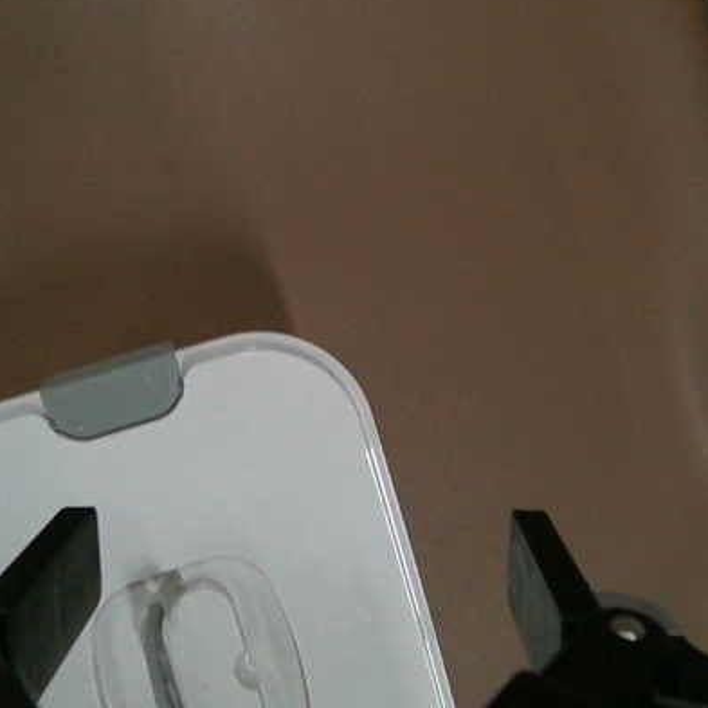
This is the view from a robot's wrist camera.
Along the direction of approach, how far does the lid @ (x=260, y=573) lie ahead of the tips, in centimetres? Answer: 18.0 cm
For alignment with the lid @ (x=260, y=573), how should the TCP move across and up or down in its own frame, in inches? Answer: left by 1.4 in, down by 4.0 in
